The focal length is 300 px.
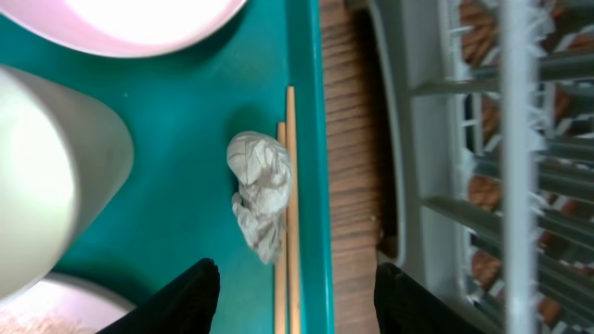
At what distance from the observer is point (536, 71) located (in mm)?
138

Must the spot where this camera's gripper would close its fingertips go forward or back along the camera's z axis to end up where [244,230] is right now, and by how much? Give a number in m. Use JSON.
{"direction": "forward", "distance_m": 0.072}

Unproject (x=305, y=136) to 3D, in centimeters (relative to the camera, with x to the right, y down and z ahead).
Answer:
(0.5, -1.8, 17.4)

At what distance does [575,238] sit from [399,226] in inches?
4.82

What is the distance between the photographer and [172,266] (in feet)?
0.591

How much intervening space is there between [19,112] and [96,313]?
0.128 m

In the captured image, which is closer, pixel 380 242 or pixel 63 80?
pixel 63 80

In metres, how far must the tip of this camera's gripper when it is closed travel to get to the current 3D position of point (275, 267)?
0.103

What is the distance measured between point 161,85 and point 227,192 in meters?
0.069

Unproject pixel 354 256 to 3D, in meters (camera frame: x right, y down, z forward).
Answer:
(0.039, 0.061, 0.207)

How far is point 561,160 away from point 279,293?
19.8 centimetres

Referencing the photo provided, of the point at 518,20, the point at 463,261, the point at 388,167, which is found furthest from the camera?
the point at 388,167

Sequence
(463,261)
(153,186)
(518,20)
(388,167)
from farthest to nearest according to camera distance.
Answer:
(388,167)
(153,186)
(463,261)
(518,20)

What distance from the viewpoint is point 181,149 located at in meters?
0.168

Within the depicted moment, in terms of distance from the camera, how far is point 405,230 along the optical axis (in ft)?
0.551

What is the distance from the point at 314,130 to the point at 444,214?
7.8cm

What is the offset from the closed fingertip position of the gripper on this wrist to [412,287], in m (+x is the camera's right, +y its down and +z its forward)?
(0.029, -0.004, -0.021)

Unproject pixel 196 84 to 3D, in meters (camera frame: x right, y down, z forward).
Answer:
(-0.055, -0.045, 0.163)

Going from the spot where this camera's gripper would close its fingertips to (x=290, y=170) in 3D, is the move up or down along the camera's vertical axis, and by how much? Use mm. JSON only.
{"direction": "up", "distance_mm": 32}

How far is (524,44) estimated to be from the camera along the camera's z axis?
8.6cm

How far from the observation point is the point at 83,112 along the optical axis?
0.108 meters

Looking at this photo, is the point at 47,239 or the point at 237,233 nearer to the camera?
the point at 47,239

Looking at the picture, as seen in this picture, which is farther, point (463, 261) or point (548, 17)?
point (548, 17)

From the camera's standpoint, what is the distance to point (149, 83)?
0.159 metres

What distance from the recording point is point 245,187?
6.18 inches

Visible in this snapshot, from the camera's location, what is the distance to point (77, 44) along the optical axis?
0.111 meters

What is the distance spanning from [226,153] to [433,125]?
10.2 centimetres
